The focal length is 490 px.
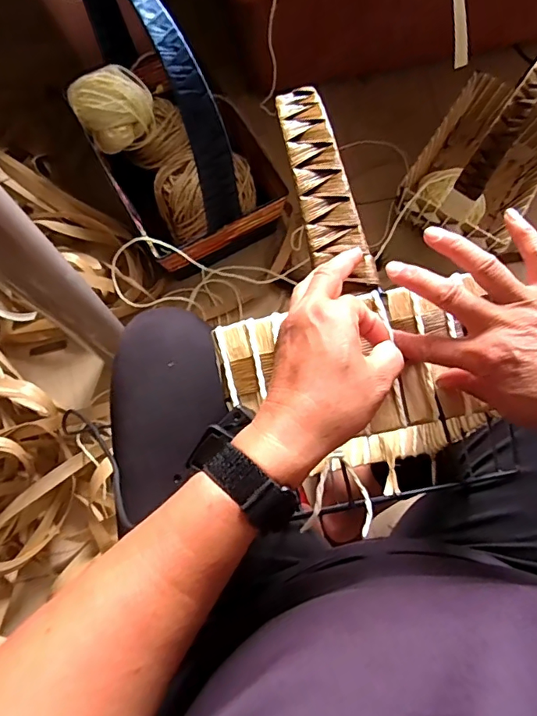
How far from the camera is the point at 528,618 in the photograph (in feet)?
0.803

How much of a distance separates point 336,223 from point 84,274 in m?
0.618

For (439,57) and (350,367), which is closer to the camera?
(350,367)

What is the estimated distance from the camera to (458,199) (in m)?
0.858

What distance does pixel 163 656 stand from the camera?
25.1 centimetres

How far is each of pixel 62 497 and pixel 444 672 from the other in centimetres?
74.2

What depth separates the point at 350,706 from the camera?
21.5 centimetres

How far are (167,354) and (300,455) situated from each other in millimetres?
266

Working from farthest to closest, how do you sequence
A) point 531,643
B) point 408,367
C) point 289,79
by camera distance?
point 289,79, point 408,367, point 531,643

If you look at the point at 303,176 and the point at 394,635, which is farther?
the point at 303,176

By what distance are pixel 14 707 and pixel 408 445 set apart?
50.9 cm

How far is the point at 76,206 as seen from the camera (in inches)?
40.53

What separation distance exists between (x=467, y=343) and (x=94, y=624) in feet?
0.832

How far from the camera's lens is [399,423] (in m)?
0.345

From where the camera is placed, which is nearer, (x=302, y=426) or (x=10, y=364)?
(x=302, y=426)

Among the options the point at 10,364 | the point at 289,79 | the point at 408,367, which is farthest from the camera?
the point at 289,79

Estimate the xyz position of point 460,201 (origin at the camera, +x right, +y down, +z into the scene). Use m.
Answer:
(0.351, -0.287, 0.856)

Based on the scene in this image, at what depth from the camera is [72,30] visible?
1.020 m

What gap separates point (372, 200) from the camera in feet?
4.661

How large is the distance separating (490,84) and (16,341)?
109.1 centimetres

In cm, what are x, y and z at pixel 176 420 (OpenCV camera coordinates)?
(-8.7, 5.9, 47.5)

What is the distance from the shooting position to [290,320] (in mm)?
300

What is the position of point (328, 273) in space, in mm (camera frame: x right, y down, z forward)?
(42, -58, 325)
